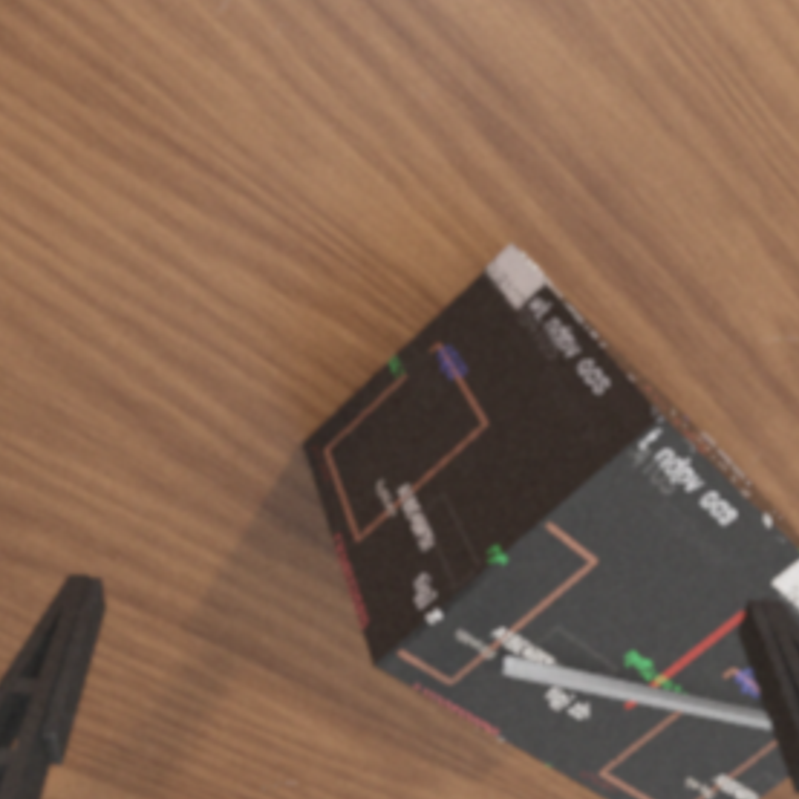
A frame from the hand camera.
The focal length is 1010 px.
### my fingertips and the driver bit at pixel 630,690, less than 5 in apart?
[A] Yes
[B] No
A

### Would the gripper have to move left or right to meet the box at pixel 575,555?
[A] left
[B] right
B

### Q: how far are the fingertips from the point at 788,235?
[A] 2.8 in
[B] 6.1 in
B

